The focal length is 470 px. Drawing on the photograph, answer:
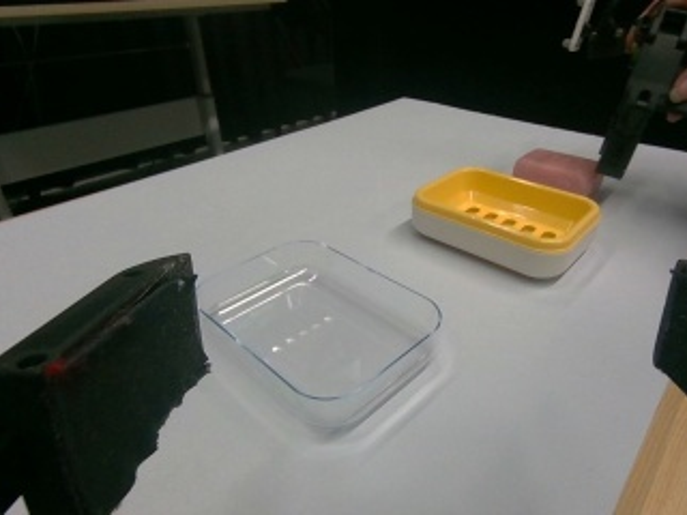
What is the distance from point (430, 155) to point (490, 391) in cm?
36.1

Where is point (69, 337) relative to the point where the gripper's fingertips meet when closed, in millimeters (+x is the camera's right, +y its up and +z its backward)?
(-54, -3, 50)

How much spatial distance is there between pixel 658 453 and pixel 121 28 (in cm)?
214.1

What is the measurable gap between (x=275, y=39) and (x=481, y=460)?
2.38m

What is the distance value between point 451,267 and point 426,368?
10.7cm

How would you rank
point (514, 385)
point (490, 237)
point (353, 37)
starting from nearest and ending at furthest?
point (514, 385)
point (490, 237)
point (353, 37)

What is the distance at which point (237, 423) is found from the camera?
0.23 metres

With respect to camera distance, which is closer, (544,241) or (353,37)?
(544,241)

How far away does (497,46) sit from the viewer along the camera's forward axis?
0.85 metres

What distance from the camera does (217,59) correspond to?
7.045ft

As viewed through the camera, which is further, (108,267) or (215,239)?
(215,239)

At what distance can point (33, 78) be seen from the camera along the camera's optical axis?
1.75m

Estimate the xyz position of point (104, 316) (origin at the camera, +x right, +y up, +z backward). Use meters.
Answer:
(-0.033, -0.008, -0.068)

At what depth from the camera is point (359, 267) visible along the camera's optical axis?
31.0 centimetres

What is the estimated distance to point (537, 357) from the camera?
0.26 m

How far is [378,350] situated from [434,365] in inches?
1.33

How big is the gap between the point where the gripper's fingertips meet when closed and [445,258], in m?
0.25

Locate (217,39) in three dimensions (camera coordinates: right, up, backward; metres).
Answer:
(-0.551, 0.966, -2.114)

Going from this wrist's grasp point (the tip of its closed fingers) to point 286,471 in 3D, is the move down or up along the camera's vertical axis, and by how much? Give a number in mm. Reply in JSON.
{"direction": "down", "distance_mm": 88}

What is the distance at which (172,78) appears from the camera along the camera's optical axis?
2026mm

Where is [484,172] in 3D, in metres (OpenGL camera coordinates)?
(0.124, 0.075, -0.402)

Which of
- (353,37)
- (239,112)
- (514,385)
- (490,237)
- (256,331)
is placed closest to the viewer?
(514,385)

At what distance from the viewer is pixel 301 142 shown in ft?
1.98

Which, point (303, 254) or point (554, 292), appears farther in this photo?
point (303, 254)

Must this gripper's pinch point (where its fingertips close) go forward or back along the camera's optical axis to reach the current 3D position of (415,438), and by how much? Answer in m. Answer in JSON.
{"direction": "forward", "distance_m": 0.108}

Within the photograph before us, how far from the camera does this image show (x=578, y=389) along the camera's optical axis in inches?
9.36

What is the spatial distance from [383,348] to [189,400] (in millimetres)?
108
